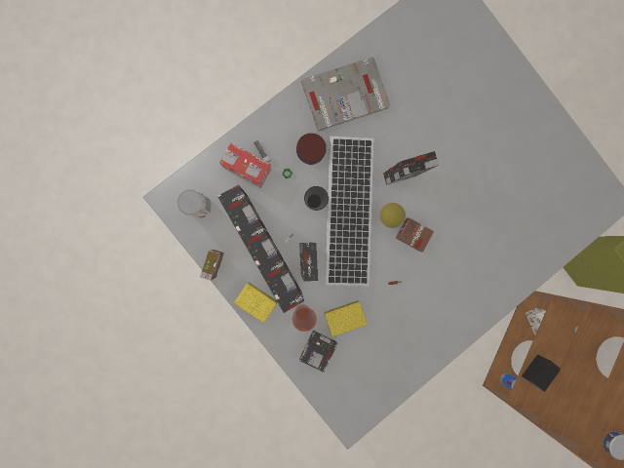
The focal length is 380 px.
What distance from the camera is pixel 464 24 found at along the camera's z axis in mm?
1155

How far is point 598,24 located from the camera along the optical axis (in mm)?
2039

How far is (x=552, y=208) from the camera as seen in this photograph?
3.823 feet

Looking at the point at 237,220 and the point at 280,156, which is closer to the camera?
the point at 237,220

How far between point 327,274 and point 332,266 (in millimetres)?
28

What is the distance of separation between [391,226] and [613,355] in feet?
4.021

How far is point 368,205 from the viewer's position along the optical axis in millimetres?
1114

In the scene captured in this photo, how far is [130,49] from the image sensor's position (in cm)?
187.6

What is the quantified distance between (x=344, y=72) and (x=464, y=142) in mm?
414

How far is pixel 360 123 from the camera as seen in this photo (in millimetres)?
1130

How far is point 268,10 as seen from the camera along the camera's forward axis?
192.4cm

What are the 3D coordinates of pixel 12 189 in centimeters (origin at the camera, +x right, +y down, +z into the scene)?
(-143.4, -21.2, 183.1)

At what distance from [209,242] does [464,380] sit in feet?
5.133

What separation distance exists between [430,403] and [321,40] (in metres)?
1.925

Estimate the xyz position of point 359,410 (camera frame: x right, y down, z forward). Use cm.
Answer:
(13.8, 51.7, 111.8)

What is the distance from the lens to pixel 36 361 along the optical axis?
5.996 ft

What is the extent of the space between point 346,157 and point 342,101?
16.1cm

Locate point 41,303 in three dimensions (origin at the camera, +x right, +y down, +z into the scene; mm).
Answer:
(-1295, 334, 1833)

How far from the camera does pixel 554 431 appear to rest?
154.4cm
